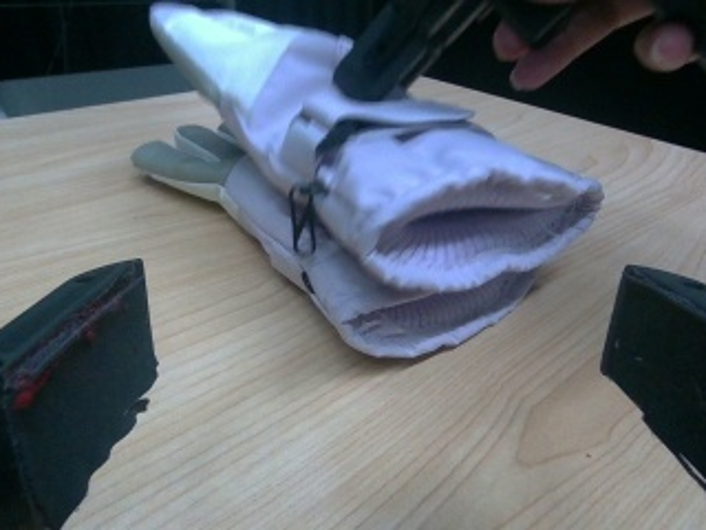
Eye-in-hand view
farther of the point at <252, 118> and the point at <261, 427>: The point at <252, 118>.
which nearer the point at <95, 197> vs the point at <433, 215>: The point at <433, 215>.
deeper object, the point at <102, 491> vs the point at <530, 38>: The point at <530, 38>.
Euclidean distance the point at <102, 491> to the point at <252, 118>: 6.2 inches.
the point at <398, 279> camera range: 6.5 inches.
